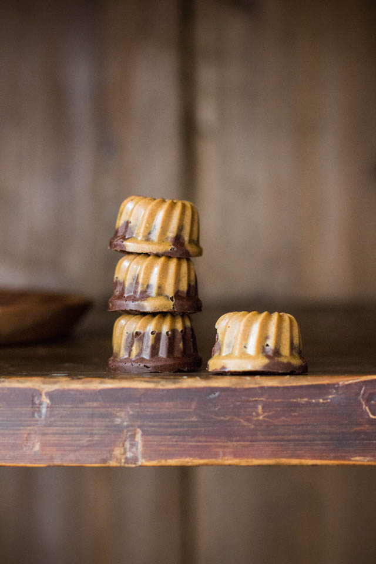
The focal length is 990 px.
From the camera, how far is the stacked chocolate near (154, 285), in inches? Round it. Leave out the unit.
17
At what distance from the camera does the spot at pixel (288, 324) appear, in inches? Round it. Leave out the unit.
16
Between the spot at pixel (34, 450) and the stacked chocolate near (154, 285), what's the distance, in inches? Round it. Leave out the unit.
3
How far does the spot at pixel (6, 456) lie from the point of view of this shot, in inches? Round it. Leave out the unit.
16
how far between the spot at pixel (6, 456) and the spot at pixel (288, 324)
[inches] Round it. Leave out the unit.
5
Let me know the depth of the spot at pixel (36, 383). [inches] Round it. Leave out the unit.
16
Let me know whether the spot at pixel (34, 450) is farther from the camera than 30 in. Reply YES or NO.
NO
